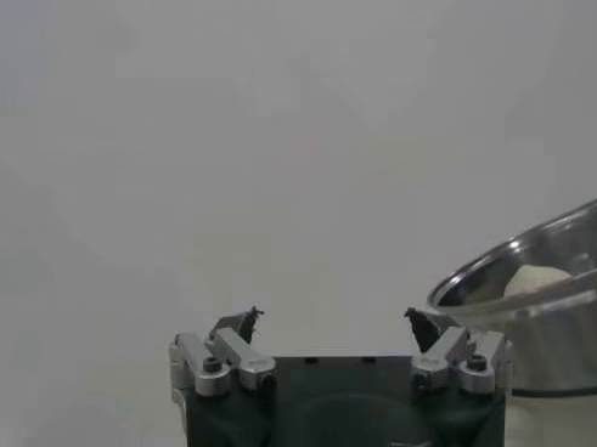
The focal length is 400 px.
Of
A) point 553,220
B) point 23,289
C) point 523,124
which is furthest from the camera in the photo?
point 523,124

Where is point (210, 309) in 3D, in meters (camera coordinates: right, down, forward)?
(-0.132, 0.130, 0.610)

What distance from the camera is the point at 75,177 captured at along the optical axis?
1.988ft

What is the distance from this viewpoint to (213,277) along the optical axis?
616 millimetres

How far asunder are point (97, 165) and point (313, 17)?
43.7cm

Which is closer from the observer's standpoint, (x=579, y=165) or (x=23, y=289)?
(x=23, y=289)

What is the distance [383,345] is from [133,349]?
383 mm

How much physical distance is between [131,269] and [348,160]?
382 mm

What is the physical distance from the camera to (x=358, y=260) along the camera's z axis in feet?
2.149

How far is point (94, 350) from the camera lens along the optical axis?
0.582 metres

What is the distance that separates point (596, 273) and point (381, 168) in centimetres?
46.9

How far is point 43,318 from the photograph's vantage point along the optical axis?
1.900 feet

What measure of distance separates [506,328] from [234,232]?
1.423 feet

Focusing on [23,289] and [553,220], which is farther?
[23,289]

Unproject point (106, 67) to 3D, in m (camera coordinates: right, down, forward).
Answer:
(-0.299, -0.243, 0.634)

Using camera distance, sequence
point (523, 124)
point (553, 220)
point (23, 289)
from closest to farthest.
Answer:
point (553, 220)
point (23, 289)
point (523, 124)

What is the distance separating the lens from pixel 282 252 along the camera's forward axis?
0.637m

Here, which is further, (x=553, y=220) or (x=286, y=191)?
(x=286, y=191)

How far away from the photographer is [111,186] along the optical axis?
61.2 centimetres

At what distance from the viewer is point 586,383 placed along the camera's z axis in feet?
0.817

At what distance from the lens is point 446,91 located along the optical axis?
72.7 centimetres

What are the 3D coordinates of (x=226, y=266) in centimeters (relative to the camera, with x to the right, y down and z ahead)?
(-11.0, 6.6, 62.1)

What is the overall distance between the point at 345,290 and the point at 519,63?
0.558 meters
